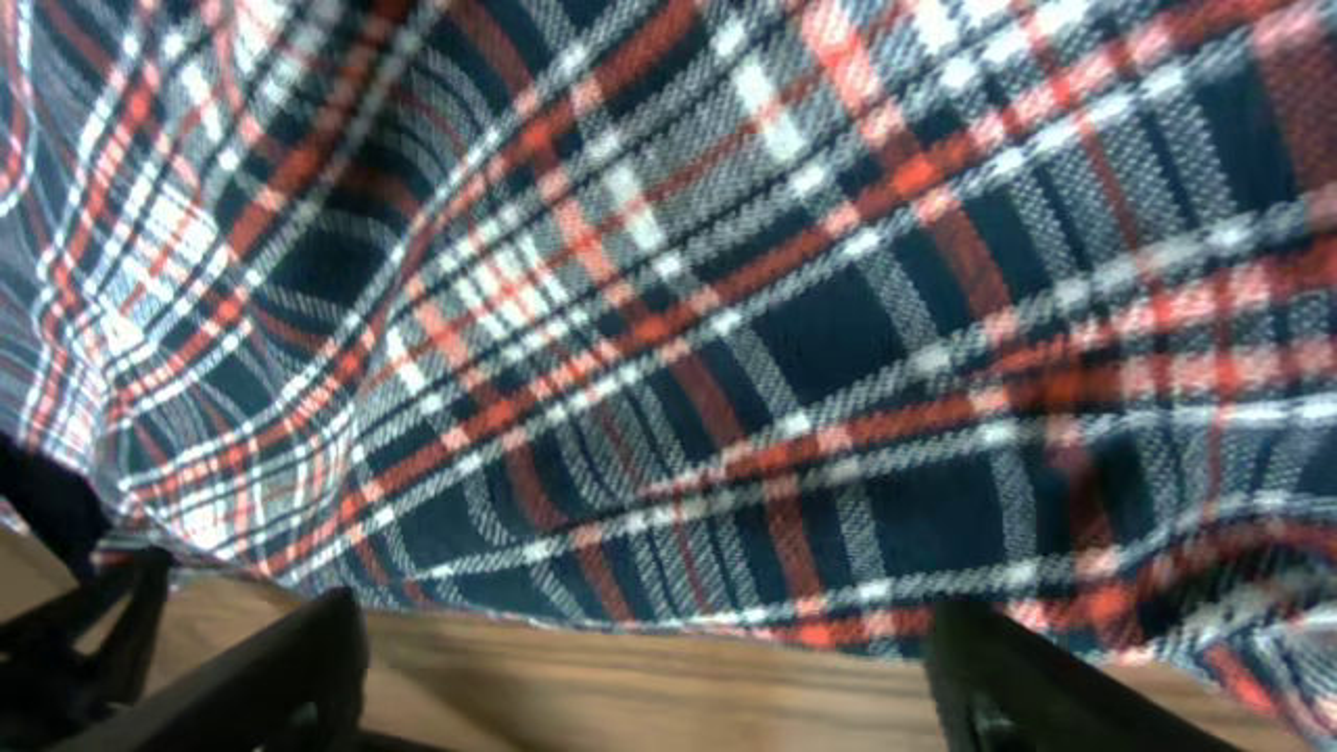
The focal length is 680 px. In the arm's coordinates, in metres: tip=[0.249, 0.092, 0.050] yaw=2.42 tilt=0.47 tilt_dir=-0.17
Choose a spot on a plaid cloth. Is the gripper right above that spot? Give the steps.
Plaid cloth: at (759, 320)
Going straight down, the gripper lands at: (754, 432)
Gap right in the picture ≈ -0.002 m
Gap up in the picture ≈ 0.022 m
Picture right, in the arm's axes = (cos(yaw), sin(yaw)) = (cos(2.42), sin(2.42)) = (-0.751, 0.661)
Picture up, in the arm's axes = (-sin(yaw), cos(yaw)) = (-0.661, -0.751)
Move = gap right · picture right + gap up · picture up = -0.002 · (-0.751, 0.661) + 0.022 · (-0.661, -0.751) = (-0.013, -0.018) m
New position = tip + move = (0.249, 0.092) + (-0.013, -0.018) = (0.236, 0.074) m
Length of the move = √((-0.013)² + (-0.018)²) = 0.022 m
Lined up (within 0.02 m)? 0.022 ≥ 0.02, so no
